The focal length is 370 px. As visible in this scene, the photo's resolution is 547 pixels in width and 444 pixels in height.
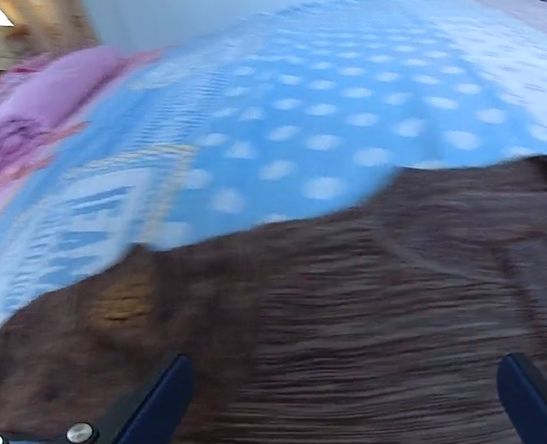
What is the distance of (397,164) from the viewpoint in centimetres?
29.9

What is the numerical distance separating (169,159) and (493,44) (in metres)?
0.538

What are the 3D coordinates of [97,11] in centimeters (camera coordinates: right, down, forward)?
(-101.2, -113.9, 158.1)

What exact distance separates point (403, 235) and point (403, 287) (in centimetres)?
4.2

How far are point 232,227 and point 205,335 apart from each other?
4.13 inches

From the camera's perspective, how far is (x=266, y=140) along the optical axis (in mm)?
387

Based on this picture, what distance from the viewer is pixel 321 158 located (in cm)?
33.9

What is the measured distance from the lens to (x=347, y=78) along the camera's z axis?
0.466 meters

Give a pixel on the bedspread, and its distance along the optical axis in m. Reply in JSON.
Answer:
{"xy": [292, 125], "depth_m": 0.399}

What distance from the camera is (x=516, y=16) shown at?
63.0cm

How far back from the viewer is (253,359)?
19.4cm

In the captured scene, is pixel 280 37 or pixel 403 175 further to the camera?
pixel 280 37

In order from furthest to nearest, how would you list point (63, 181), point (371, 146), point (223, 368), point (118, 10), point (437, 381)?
1. point (118, 10)
2. point (63, 181)
3. point (371, 146)
4. point (223, 368)
5. point (437, 381)

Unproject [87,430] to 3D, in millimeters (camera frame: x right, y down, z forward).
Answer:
(-47, 47, 68)

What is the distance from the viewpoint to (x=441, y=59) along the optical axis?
1.494ft

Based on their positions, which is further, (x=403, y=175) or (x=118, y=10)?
(x=118, y=10)

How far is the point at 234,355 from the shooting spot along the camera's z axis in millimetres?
199

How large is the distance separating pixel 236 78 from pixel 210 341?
47.7cm
